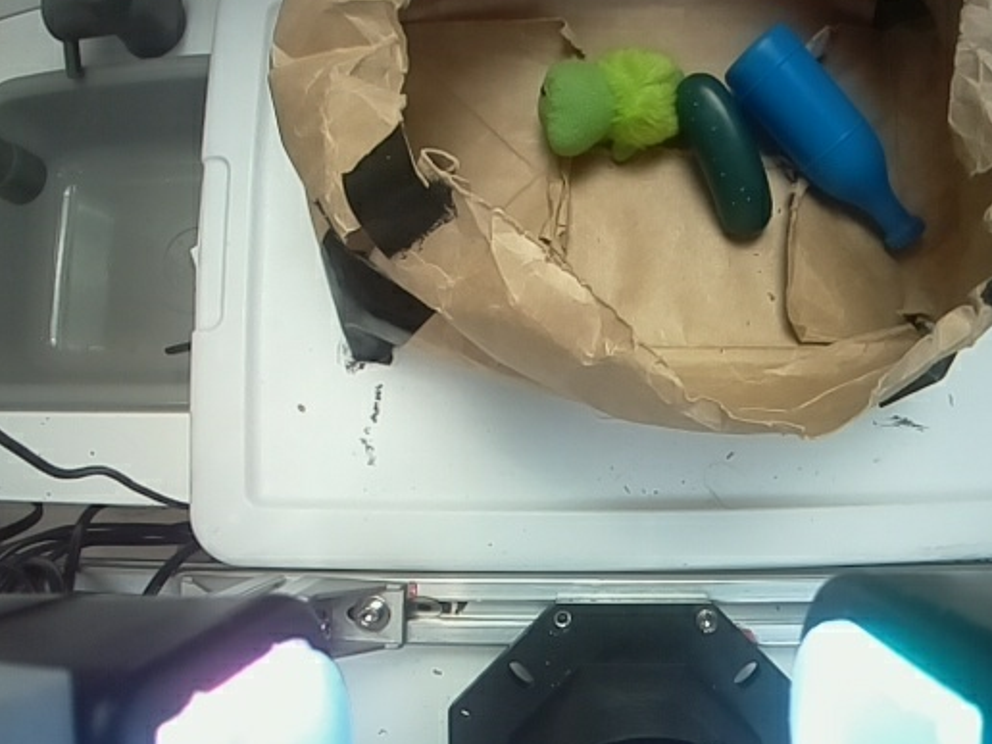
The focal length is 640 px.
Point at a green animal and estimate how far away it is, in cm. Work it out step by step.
Position in the image: (606, 104)
Endpoints: (541, 98), (675, 107)
Size in the image = √((675 − 541)² + (107 − 98)²) = 134 px
Physical size ≈ 5.7 cm
Distance = focal length × physical size / size in the image = 640 × 5.7 / 134 = 27.2 cm
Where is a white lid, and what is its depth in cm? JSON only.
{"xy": [635, 479], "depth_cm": 28.0}
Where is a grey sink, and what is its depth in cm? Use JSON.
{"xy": [79, 229], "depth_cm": 36.5}
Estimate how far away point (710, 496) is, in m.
0.279
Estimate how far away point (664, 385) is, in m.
0.168
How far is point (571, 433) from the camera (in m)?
0.282
